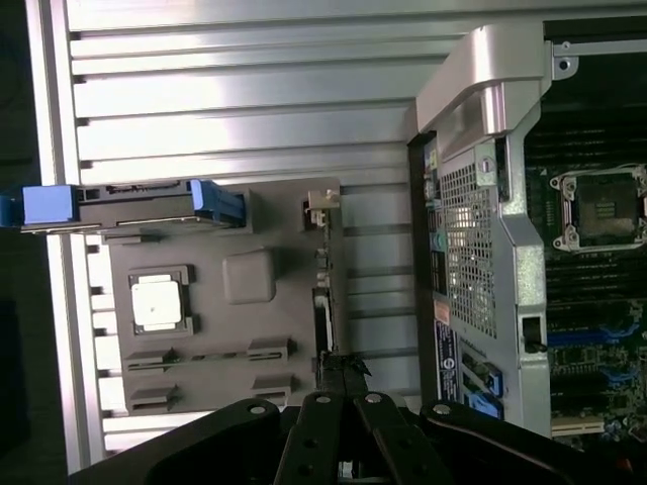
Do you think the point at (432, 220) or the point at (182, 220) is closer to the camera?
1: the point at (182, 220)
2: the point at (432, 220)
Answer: 1: the point at (182, 220)
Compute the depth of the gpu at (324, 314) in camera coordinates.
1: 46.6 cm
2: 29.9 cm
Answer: 2: 29.9 cm
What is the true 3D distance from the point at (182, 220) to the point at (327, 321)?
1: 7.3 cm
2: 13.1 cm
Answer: 2: 13.1 cm
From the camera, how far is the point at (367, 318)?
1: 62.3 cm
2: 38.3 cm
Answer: 2: 38.3 cm
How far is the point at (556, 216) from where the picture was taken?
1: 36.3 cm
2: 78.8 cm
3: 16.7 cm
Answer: 1: 36.3 cm
